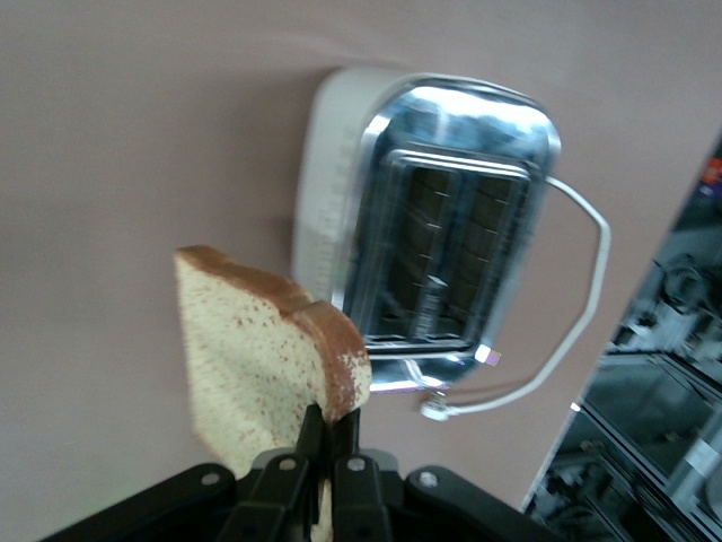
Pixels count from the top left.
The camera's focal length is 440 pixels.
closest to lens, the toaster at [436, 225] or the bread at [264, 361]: bread
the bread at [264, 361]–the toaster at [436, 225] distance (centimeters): 19.2
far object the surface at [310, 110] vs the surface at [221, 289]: surface at [310, 110]
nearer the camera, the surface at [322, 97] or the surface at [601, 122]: surface at [322, 97]
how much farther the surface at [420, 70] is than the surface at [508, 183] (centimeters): 11.7
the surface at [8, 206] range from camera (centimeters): 37.9
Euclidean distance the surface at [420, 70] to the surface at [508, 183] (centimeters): 18.8
